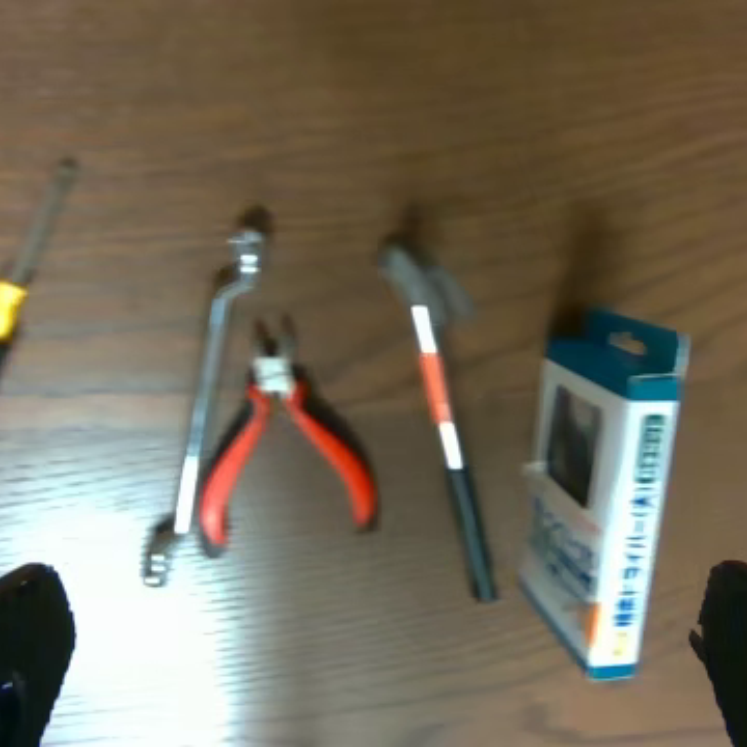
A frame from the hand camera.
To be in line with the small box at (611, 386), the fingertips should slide nine centimetres to the right.
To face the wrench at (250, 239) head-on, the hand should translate five centimetres to the left and one centimetre up.
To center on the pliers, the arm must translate left.
